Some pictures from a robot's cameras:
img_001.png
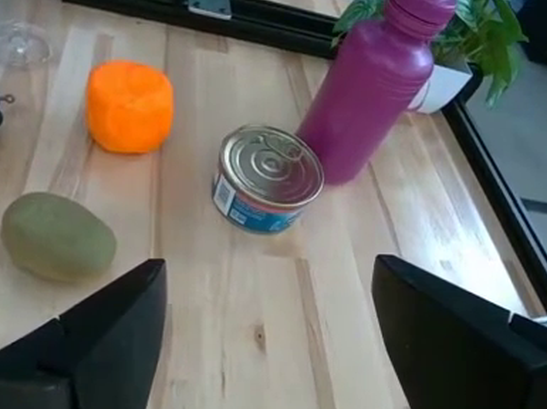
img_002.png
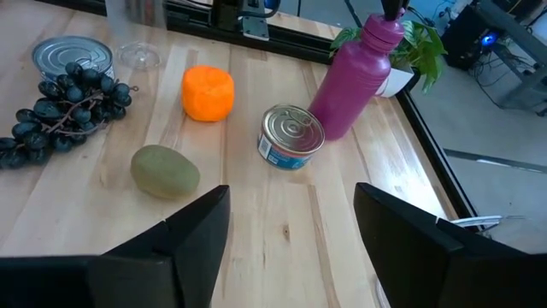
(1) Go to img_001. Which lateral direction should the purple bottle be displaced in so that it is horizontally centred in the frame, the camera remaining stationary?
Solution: left
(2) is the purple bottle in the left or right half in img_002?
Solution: right
